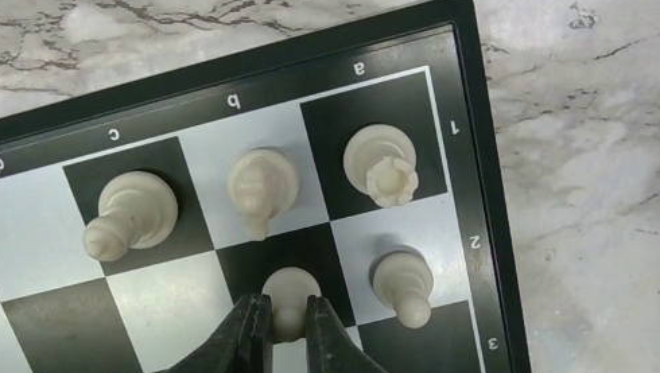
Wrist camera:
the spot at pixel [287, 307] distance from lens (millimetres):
153
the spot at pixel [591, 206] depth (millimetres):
173
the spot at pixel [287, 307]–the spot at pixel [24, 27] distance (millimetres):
103
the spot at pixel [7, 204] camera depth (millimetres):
151
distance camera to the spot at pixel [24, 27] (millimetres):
156
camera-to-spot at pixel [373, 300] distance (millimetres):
161
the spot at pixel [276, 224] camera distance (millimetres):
154
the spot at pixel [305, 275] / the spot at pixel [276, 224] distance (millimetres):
16
